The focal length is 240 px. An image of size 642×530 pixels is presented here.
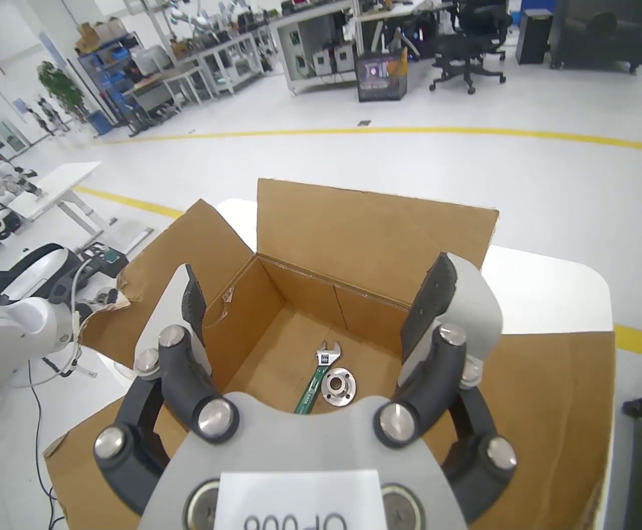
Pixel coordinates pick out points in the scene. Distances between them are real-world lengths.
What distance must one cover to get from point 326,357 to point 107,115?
5725 mm

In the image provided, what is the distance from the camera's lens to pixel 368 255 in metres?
0.286

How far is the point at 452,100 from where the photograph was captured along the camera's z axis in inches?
83.45

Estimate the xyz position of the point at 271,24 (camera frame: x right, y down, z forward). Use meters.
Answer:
(-0.516, -2.802, 2.715)

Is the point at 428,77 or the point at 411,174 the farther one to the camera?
the point at 428,77

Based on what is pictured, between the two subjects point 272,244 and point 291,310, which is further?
point 291,310

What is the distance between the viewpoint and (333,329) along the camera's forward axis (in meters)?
0.446

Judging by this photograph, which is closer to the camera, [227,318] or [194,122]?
[227,318]

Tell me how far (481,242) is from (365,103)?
2.835 meters

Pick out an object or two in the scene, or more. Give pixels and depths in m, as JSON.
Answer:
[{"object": "green-handled wrench", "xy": [315, 382], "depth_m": 0.391}, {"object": "round metal flange", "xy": [340, 382], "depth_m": 0.383}]

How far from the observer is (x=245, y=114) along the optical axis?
10.398ft

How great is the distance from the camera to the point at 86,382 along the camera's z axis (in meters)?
1.214

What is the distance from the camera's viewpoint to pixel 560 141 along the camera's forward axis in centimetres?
147.9

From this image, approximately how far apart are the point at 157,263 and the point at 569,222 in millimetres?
1705

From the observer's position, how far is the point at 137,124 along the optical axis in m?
3.860

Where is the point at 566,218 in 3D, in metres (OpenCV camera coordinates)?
(1.285, -0.210, 1.143)

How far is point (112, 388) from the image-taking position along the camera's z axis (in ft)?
3.762

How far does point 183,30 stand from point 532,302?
5677mm
